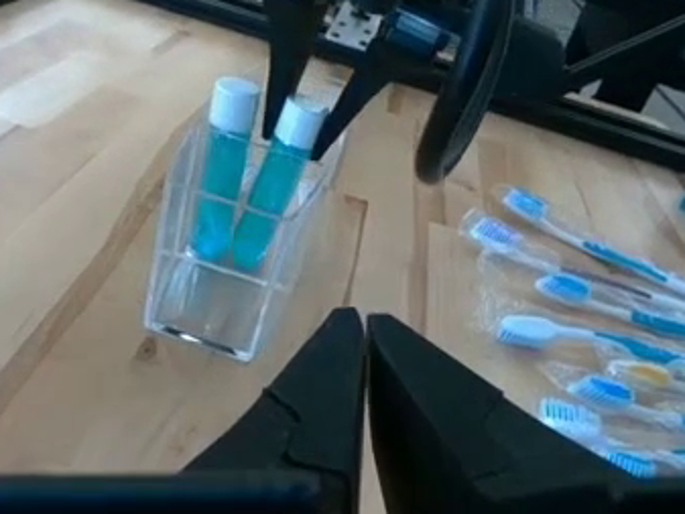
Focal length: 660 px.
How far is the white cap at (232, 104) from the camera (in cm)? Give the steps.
True size ≈ 3.0 cm
Edges: (227, 131), (239, 78)
Size in pixels = sqrt((239 - 227)^2 + (131 - 78)^2) = 54 px
Distance from the camera = focal length * true size / size in pixels = 660 * 3.0 / 54 = 36.7 cm
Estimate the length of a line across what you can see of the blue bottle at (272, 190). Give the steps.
True size ≈ 10.1 cm
Edges: (242, 269), (307, 103)
Size in pixels = sqrt((307 - 242)^2 + (269 - 103)^2) = 178 px
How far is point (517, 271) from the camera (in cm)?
46.8
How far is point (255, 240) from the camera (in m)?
0.367
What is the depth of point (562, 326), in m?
0.415
